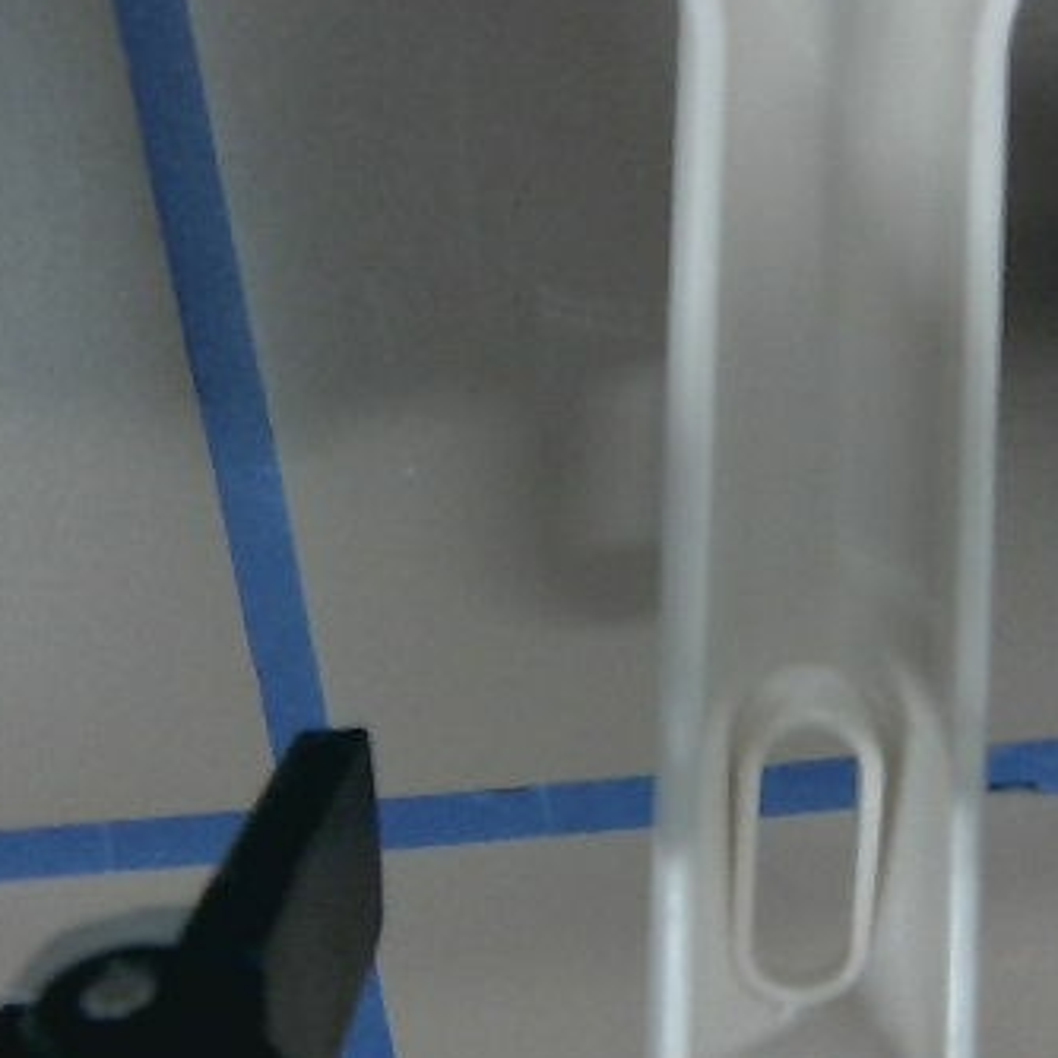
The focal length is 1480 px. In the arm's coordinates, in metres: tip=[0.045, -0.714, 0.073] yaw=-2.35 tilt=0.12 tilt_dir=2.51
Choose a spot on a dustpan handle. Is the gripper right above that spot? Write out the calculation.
Dustpan handle: at (828, 426)
Going straight down, the gripper lands at: (820, 748)
Gap right in the image ≈ 0.002 m
Gap up in the image ≈ 0.031 m
Image right, in the arm's axes = (cos(yaw), sin(yaw)) = (cos(-2.35), sin(-2.35)) = (-0.703, -0.711)
Image up, in the arm's axes = (-sin(yaw), cos(yaw)) = (0.711, -0.703)
Move = gap right × image right + gap up × image up = 0.002 × (-0.703, -0.711) + 0.031 × (0.711, -0.703) = (0.021, -0.023) m
New position = tip + move = (0.045, -0.714) + (0.021, -0.023) = (0.066, -0.737) m
Distance to move = √(0.021² + (-0.023)²) = 0.031 m
Lined up (within 0.02 m)? 0.031 ≥ 0.02, so no
